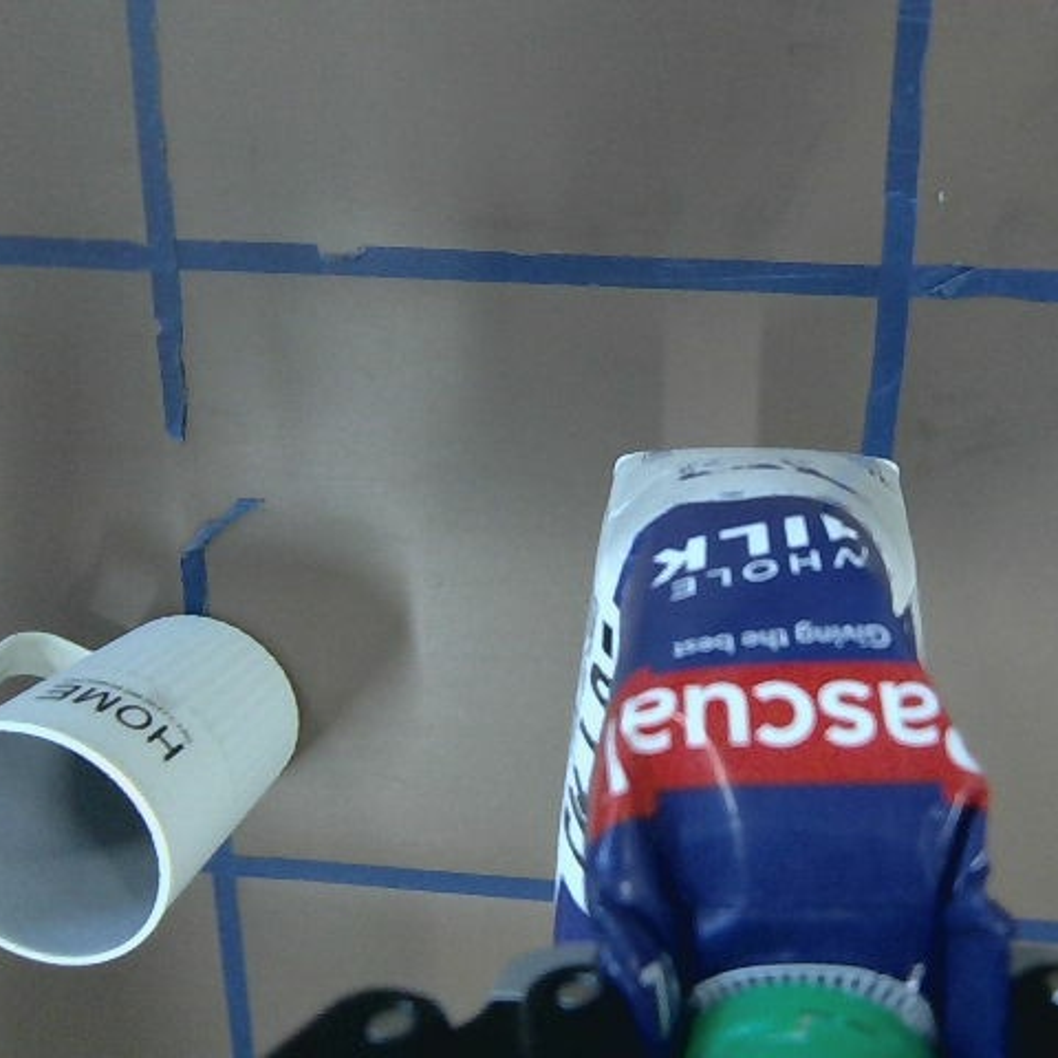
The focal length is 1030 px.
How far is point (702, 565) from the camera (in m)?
0.18
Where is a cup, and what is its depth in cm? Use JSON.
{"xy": [113, 772], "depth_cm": 29.4}
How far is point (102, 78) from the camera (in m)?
0.33
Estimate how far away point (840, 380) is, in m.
0.34
